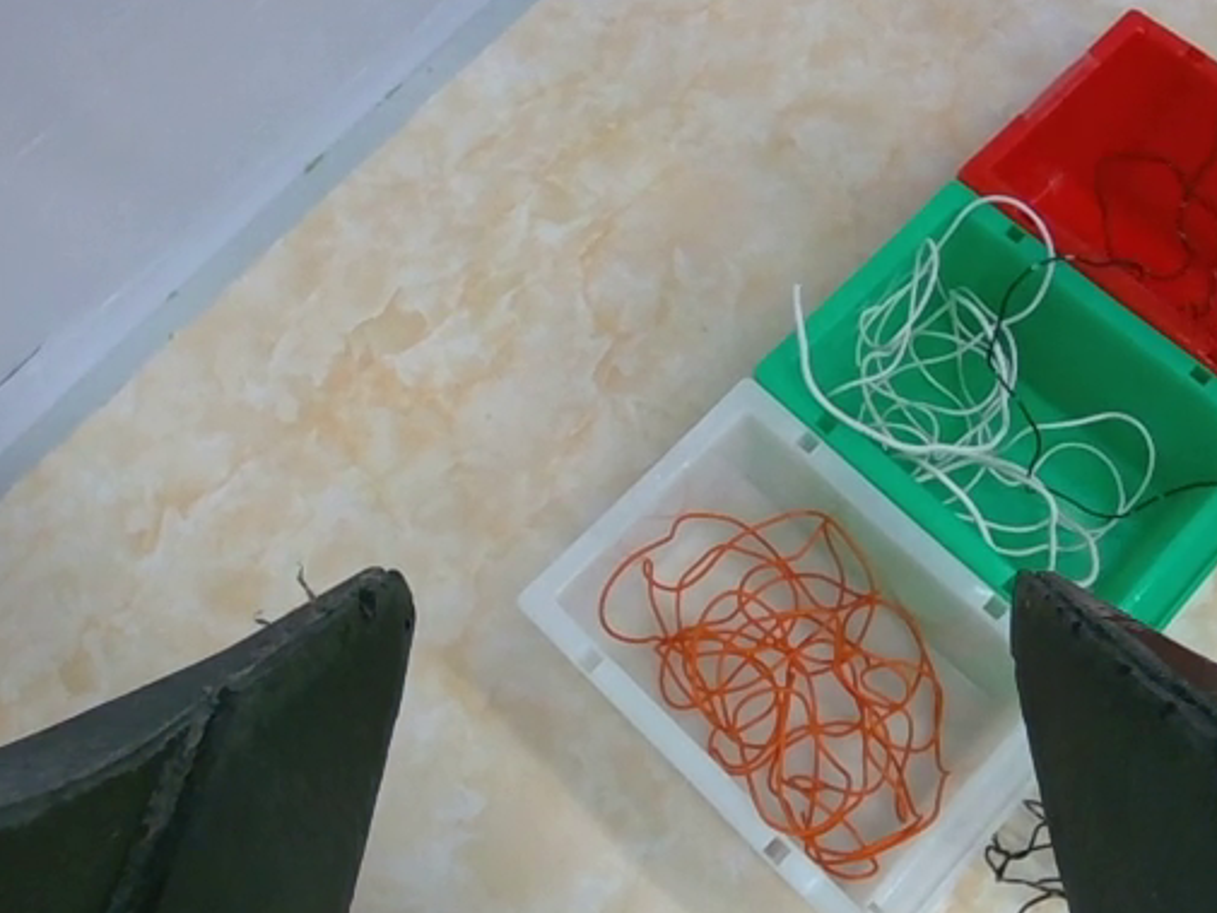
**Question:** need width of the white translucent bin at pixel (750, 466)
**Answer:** 0.118 metres

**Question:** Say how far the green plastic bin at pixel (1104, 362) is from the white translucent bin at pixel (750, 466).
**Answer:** 0.147 metres

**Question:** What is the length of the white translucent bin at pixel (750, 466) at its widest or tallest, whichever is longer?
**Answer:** 0.179 metres

